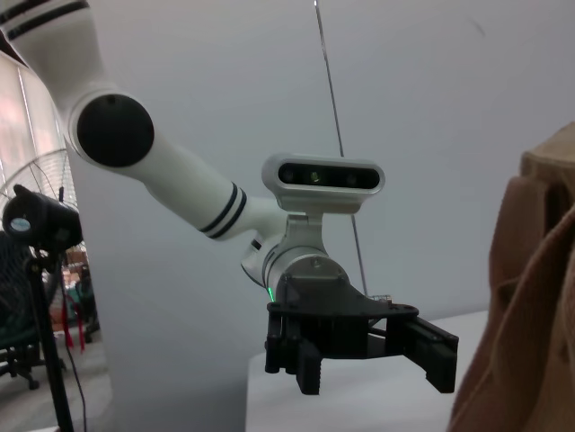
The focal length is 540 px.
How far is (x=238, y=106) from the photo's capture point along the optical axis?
2.762ft

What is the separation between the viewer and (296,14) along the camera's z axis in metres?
0.845

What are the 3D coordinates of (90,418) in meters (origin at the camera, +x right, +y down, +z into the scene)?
(-0.856, 0.844, 2.312)

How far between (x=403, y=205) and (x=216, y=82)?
348 mm

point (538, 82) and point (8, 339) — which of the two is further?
point (8, 339)

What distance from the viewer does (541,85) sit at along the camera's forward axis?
0.852 metres

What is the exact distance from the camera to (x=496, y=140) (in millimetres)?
851

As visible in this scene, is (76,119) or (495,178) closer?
(76,119)

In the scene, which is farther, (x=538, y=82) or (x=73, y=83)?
(x=538, y=82)

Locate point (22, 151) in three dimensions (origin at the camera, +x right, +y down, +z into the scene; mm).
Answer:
(-2021, -490, 4102)

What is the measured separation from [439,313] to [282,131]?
14.76 inches

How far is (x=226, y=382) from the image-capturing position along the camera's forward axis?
835 millimetres

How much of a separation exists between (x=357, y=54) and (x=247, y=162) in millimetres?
239

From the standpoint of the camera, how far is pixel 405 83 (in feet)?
2.786

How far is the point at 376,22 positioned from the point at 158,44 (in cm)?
33.7

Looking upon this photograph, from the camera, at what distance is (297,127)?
84.6 cm

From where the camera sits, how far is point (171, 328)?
83.1cm

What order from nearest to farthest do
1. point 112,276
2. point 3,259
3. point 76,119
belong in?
point 76,119, point 112,276, point 3,259

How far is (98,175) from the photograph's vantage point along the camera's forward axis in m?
0.829

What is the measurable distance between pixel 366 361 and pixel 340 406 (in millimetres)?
136

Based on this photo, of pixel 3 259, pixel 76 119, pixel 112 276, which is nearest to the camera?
pixel 76 119

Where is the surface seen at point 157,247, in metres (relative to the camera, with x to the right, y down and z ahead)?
(-0.207, 0.047, 0.829)

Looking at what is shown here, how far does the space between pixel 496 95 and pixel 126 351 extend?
2.263ft
